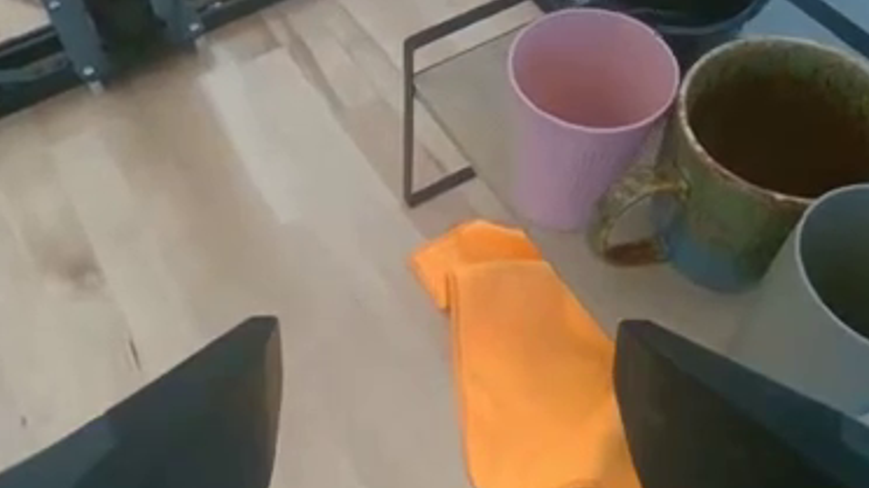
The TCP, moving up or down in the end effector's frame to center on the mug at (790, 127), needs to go 3.1 cm down.
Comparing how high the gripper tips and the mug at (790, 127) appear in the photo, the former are lower.
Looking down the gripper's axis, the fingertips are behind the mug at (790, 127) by 29.2 cm.
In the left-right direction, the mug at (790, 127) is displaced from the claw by 19.5 cm right.
